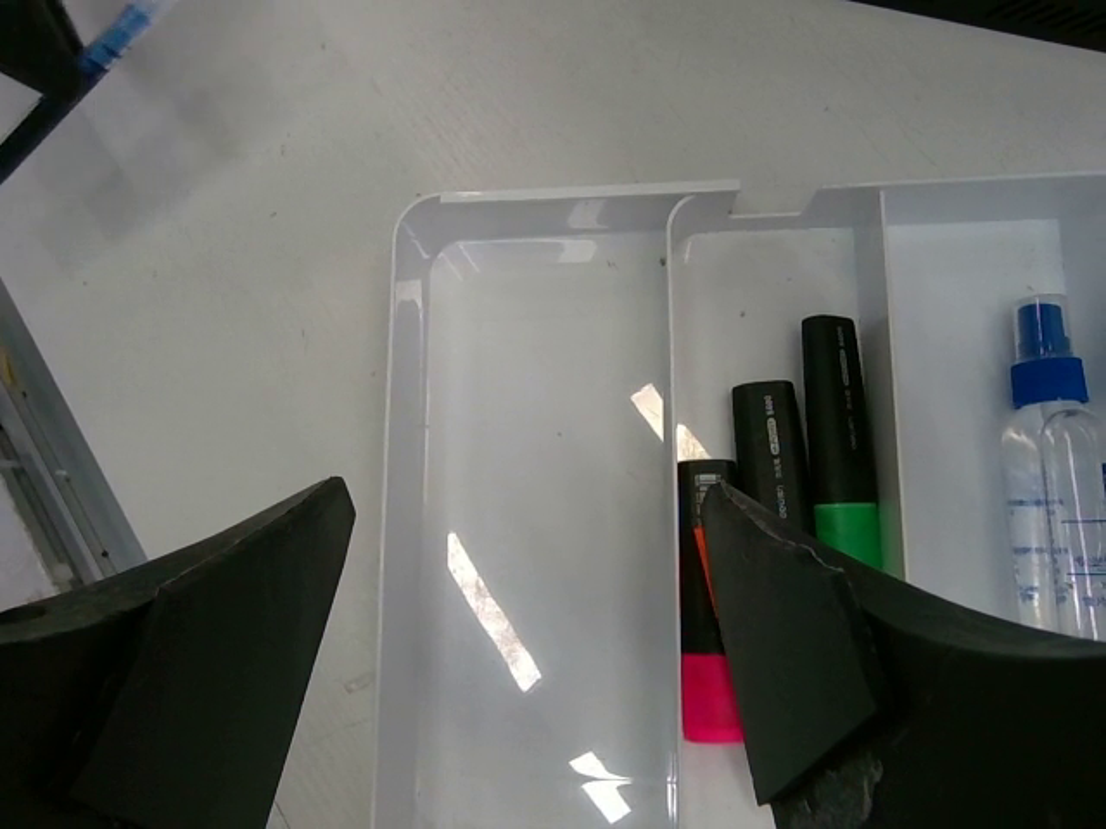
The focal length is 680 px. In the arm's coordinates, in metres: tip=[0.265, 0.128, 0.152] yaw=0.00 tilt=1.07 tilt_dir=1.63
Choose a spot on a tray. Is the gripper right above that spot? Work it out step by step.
Tray: at (403, 430)
Going straight down, the gripper lands at: (573, 522)
Gap right in the image ≈ -0.066 m
Gap up in the image ≈ 0.035 m
Image right, in the arm's axes = (cos(yaw), sin(yaw)) = (cos(0.00), sin(0.00)) = (1.000, 0.000)
Image up, in the arm's axes = (-sin(yaw), cos(yaw)) = (0.000, 1.000)
Move = gap right × image right + gap up × image up = -0.066 × (1.000, 0.000) + 0.035 × (0.000, 1.000) = (-0.066, 0.035) m
Target = tip + move = (0.265, 0.128) + (-0.066, 0.035) = (0.199, 0.163) m
Distance to move = √((-0.066)² + 0.035²) = 0.075 m
Lined up (within 0.02 m)? 0.075 ≥ 0.02, so no
